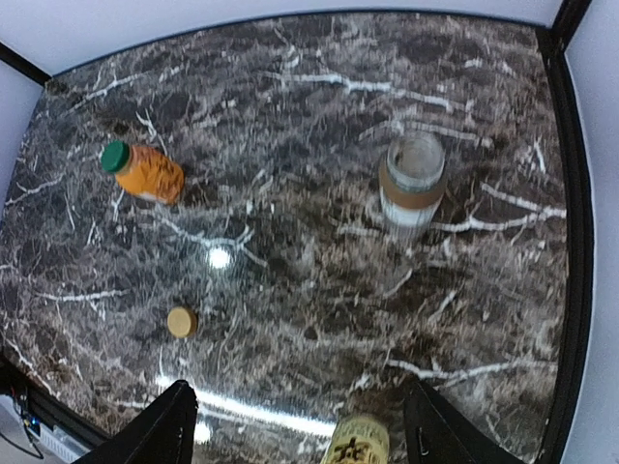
How far from the camera would you say point (184,195) is (cm)? Return JSON. -> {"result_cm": 43.6}
So how far away from us is point (223,280) in this picture (cm)? Return JSON. -> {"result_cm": 39.6}
What's the depth of point (381,130) in this frame (cm)? Return JSON. -> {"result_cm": 38.2}
Find the distance between point (583,175) and the camera. Report lengths in cm. Return JSON. -> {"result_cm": 32.2}
How much distance separates the camera from point (368,30) (cm)? Return JSON. -> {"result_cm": 41.7}
distance from camera to point (112,334) (cm)? Return JSON. -> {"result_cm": 42.7}
Quick one: depth of point (210,393) (cm)? Return JSON. -> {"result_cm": 37.2}
